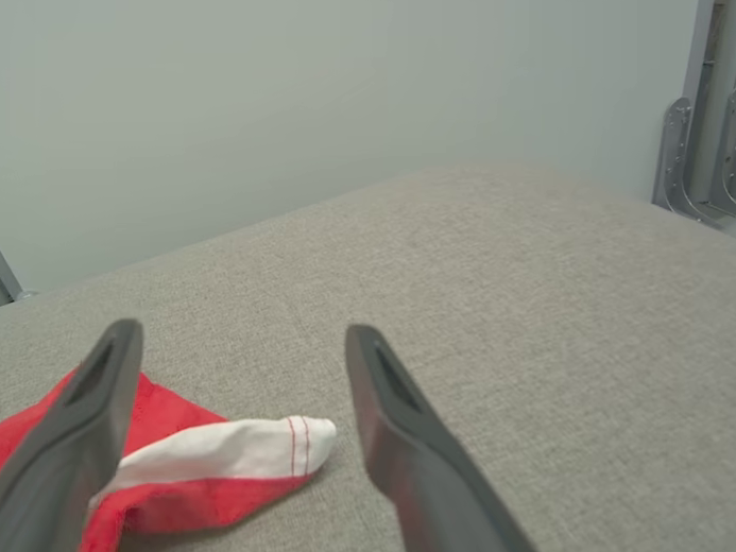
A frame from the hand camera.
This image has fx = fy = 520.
Query: How far does the camera sit from point (407, 116)?
A. 0.706 metres
B. 1.346 metres
Result: A
Query: Could you estimate how far point (60, 127) is from the camera?
A. 0.548 metres
B. 0.255 metres
C. 0.374 metres
Result: A
Query: what's the gap in depth from point (505, 460) to point (250, 81)
A. 0.414 metres
B. 0.262 metres
C. 1.036 metres
D. 0.655 metres
Result: A
Query: Which is closest to the camera between point (681, 277) and point (454, 541)?
A. point (454, 541)
B. point (681, 277)
Result: A
Query: Point (407, 116) to point (483, 298), how far?
A. 1.786 metres
B. 0.923 metres
C. 0.247 metres
D. 0.477 metres
Result: D
